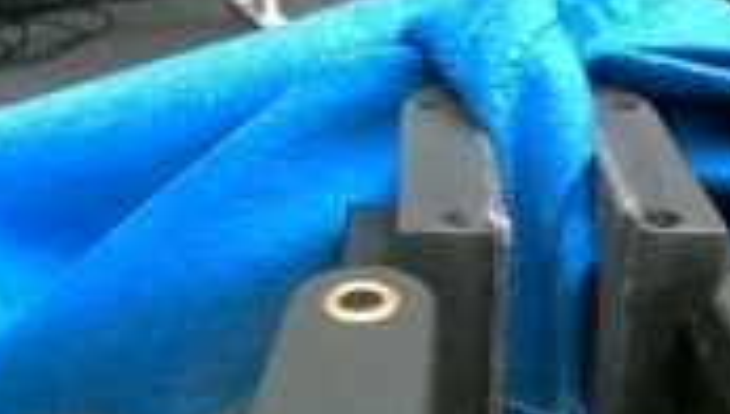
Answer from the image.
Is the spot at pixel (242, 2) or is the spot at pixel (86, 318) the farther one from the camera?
spot at pixel (242, 2)
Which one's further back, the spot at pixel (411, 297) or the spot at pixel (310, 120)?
spot at pixel (310, 120)
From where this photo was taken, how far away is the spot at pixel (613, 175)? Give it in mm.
82
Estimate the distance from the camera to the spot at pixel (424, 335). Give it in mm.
68
